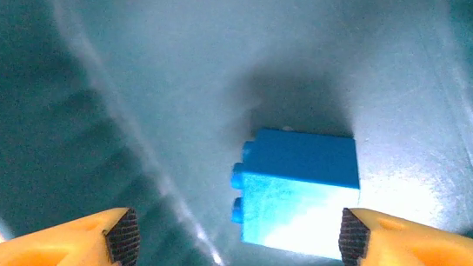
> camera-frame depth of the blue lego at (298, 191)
The depth is 11.1 centimetres.
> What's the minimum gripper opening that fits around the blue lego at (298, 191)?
My estimate is 4.2 centimetres.
